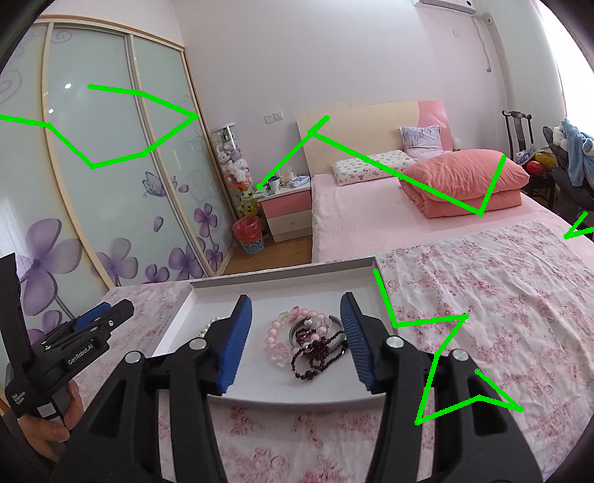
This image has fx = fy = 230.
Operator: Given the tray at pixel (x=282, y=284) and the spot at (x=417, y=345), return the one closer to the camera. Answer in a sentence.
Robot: The nearer to the camera, of the tray at pixel (x=282, y=284) and the spot at (x=417, y=345), is the spot at (x=417, y=345).
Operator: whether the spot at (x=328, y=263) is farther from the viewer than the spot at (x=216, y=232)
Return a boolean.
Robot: False
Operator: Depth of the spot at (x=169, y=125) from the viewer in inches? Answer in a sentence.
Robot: The scene depth at the spot at (x=169, y=125) is 56.5 inches.
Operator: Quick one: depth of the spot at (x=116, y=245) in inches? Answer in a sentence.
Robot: The distance between the lens and the spot at (x=116, y=245) is 36.4 inches.
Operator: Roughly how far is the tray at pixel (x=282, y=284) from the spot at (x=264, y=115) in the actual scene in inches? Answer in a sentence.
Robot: The spot at (x=264, y=115) lies at a distance from the tray at pixel (x=282, y=284) of about 79.1 inches.
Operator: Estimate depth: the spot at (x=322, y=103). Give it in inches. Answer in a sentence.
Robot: The spot at (x=322, y=103) has a depth from the camera of 71.4 inches.
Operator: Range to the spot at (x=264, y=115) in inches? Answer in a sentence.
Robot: The distance from the camera to the spot at (x=264, y=115) is 75.1 inches.
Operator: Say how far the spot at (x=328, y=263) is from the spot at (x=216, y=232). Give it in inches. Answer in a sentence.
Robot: Going straight from the spot at (x=328, y=263) to the spot at (x=216, y=232) covers 71.1 inches.
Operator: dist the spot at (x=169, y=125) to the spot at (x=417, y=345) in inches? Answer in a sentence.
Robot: The straight-line distance between the spot at (x=169, y=125) and the spot at (x=417, y=345) is 77.0 inches.
